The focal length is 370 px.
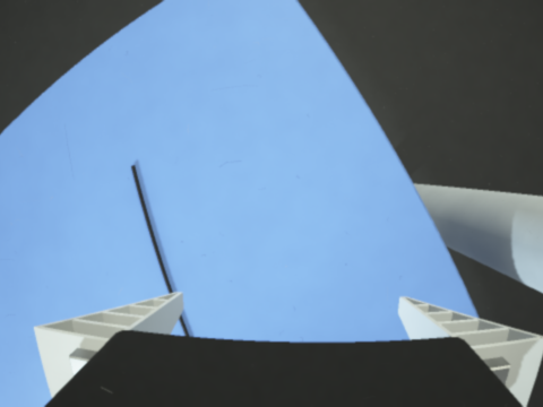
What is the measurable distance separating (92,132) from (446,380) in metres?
0.276

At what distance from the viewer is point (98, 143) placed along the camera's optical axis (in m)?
0.258

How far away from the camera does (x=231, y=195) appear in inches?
10.12

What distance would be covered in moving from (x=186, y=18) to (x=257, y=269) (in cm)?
19.2

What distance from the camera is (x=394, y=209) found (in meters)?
0.253

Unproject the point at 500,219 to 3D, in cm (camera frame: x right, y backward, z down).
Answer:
(22.5, -31.8, 1.6)

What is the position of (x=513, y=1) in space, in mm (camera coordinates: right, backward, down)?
(921, -1066, -781)

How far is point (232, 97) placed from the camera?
9.90 inches

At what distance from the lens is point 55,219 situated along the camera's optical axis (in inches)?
10.44

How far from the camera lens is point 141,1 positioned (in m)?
1.134

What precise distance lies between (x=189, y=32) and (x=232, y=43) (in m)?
0.034

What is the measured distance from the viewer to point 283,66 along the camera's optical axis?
9.77 inches

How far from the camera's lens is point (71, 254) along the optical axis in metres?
0.267

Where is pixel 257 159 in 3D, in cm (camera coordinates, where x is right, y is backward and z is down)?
(-1.0, -25.4, -3.0)

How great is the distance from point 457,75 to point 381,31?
11.86 inches

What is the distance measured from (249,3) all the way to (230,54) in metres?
0.043

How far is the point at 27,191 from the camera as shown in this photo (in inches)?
10.42
